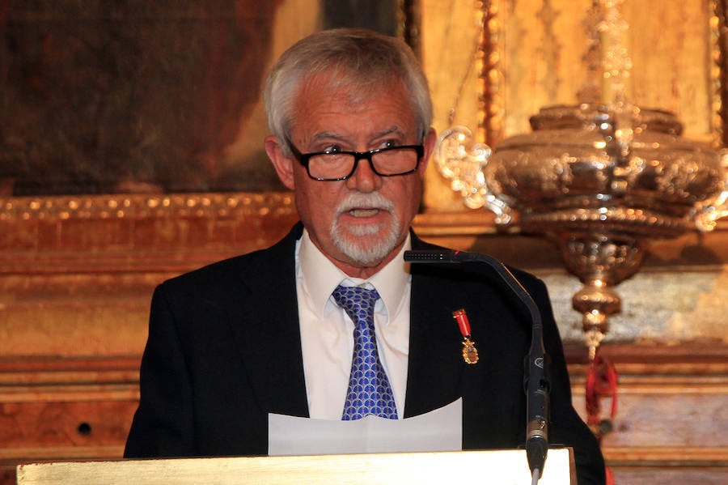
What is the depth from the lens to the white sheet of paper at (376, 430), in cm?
426.3
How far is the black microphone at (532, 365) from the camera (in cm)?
414.6
